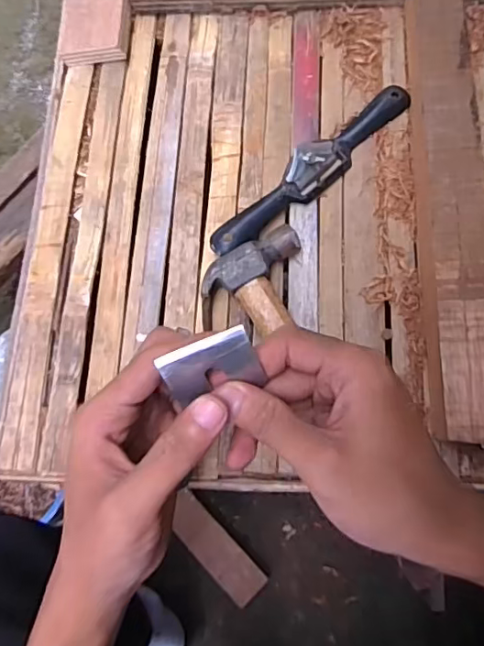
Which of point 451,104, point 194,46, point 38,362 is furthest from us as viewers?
point 194,46

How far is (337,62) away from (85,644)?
1.415 ft

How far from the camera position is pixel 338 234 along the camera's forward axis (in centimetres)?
40.4

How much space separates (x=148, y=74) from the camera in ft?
1.469

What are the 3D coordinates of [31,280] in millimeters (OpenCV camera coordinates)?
(-160, -36, 422)

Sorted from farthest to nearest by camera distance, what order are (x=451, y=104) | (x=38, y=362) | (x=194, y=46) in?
(x=194, y=46), (x=38, y=362), (x=451, y=104)

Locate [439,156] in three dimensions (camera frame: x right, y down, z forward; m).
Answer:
(0.135, -0.115, 0.344)

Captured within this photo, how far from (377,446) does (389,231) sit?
0.715 feet

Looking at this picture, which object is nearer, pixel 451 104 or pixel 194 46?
pixel 451 104

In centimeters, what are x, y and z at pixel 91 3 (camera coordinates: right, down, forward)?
(-13.0, -28.1, 44.4)

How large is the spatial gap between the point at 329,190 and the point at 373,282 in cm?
8.4

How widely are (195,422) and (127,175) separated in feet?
0.866

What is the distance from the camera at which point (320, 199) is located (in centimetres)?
41.2

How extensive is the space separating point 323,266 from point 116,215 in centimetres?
16.9

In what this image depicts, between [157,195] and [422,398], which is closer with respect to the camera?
[422,398]

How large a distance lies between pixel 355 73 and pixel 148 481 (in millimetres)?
361

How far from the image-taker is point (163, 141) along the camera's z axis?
434 millimetres

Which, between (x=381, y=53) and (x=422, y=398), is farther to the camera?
(x=381, y=53)

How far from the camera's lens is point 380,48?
1.399ft

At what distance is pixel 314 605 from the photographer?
72.2cm

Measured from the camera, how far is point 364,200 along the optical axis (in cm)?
40.6

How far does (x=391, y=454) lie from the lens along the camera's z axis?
8.85 inches

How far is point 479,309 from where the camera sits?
32.4cm
